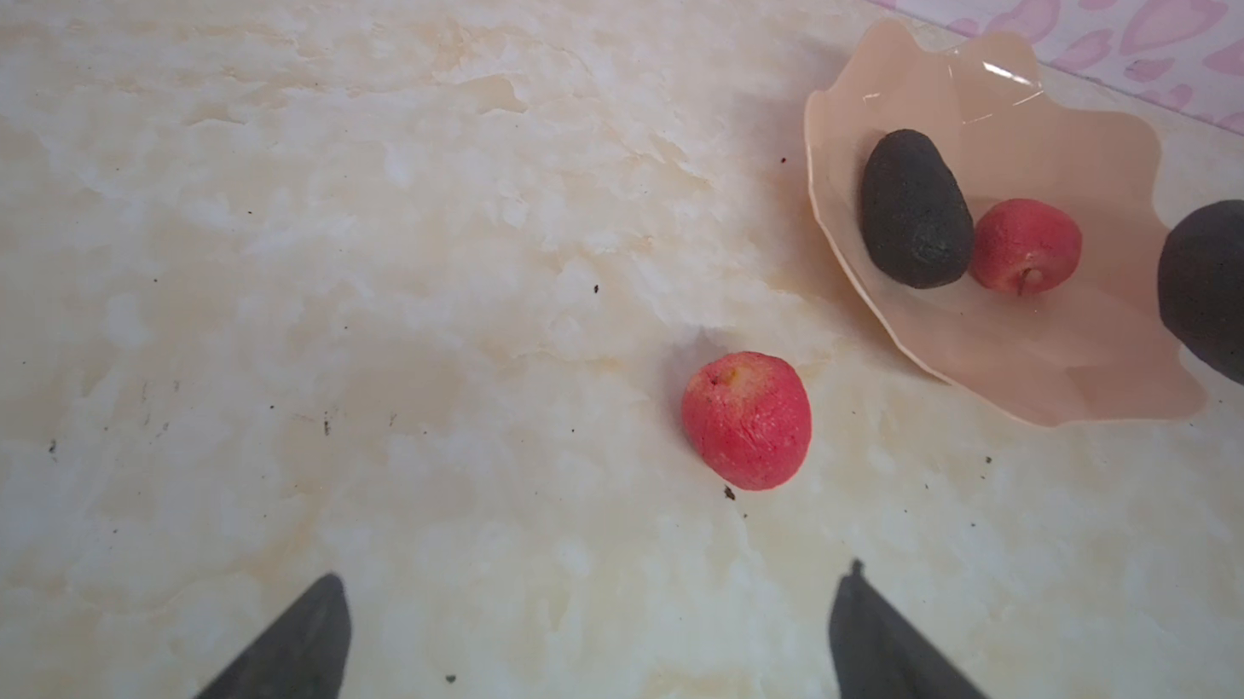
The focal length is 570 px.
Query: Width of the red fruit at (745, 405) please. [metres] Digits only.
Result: 0.053
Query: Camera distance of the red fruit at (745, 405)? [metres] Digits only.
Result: 0.241
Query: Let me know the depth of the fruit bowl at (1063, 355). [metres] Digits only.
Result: 0.340
